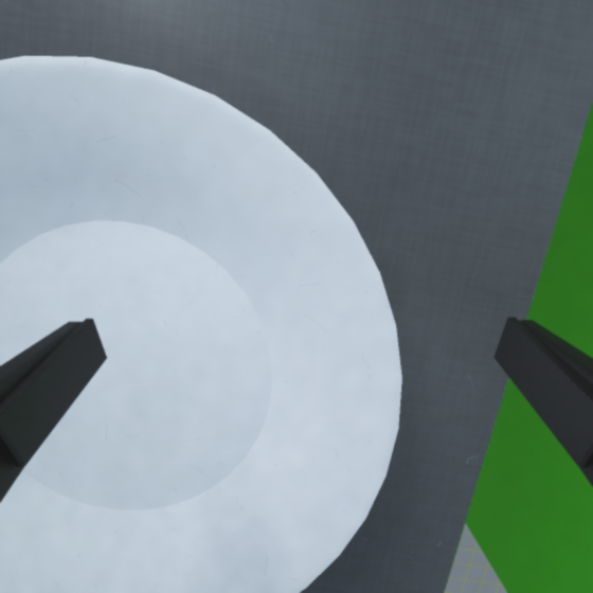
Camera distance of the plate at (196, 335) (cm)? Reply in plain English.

About 13.6 cm.

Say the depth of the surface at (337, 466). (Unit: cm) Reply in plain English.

13.1 cm.

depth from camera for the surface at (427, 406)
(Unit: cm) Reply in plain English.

The camera is 14.7 cm from the surface at (427, 406).

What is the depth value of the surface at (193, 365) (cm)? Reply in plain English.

I'd say 13.9 cm.

